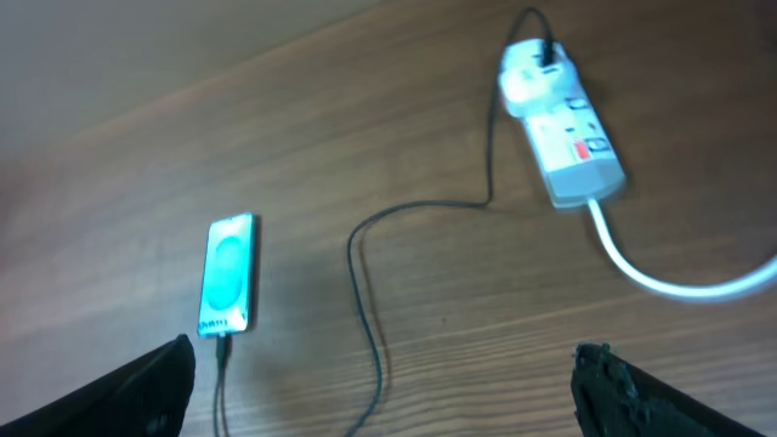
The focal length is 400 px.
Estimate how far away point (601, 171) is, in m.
0.362
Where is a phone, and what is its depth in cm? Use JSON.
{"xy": [227, 272], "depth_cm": 46.8}
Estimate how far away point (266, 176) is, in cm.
52.9
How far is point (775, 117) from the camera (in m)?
0.355
